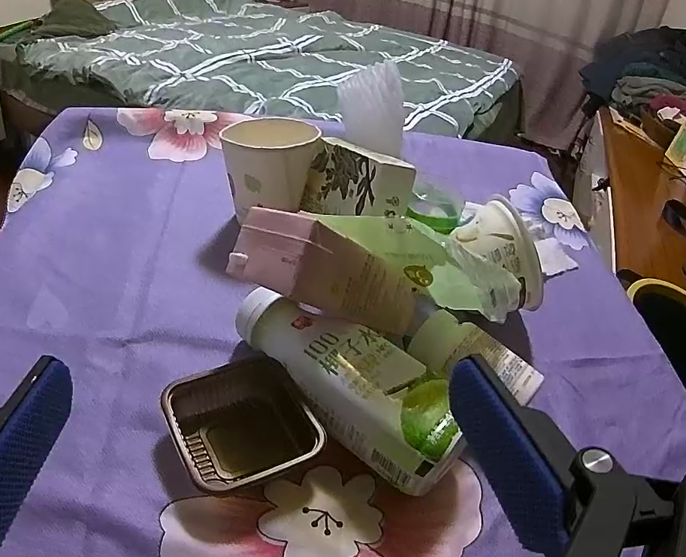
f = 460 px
Q1. From the camera, how far is the spot at pixel (x=580, y=280)? No need to be exact. Reply in plain English.
A1. The spot at pixel (x=580, y=280) sits about 43 cm away.

Q2. From the camera, how far is the spot at pixel (x=118, y=68)? No need to be exact. Reply in plain English.
A2. The spot at pixel (x=118, y=68) sits about 118 cm away.

Q3. From the camera, how far is the spot at pixel (x=34, y=355)? No need to be exact. Reply in plain English.
A3. The spot at pixel (x=34, y=355) sits about 24 cm away.

Q4. From the camera, how far is the spot at pixel (x=394, y=196)? No need to be exact. Reply in plain English.
A4. The spot at pixel (x=394, y=196) sits about 32 cm away.

Q5. From the camera, how far is the spot at pixel (x=16, y=314)? No need to be exact. Reply in plain English.
A5. The spot at pixel (x=16, y=314) sits about 26 cm away.

Q6. From the camera, how far is the spot at pixel (x=95, y=159)? No need to be exact. Reply in plain English.
A6. The spot at pixel (x=95, y=159) sits about 43 cm away.

Q7. Work out how far the spot at pixel (x=272, y=125) is from the camera's viewpoint. No need to be exact. Reply in plain English.
A7. I'd say 38 cm.

